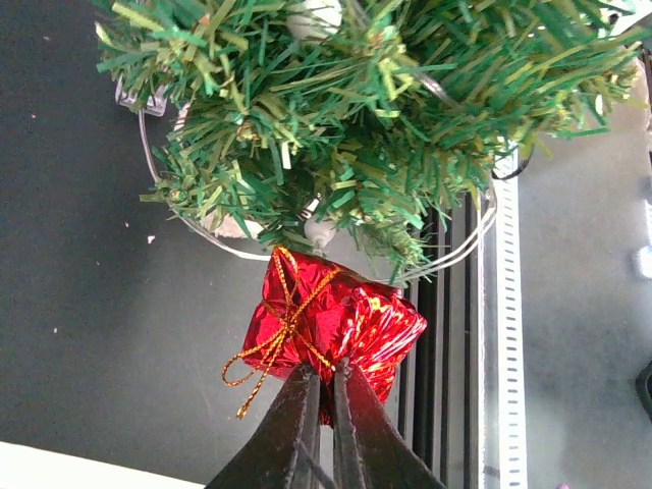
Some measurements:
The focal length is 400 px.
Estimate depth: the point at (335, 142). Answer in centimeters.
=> 13.2 cm
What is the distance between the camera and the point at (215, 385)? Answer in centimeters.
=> 28.2 cm
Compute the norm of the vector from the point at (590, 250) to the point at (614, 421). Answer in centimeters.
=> 22.2 cm
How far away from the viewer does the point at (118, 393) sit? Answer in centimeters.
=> 25.3 cm
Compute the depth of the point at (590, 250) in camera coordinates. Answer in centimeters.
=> 55.2 cm
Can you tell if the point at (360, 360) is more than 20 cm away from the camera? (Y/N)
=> N
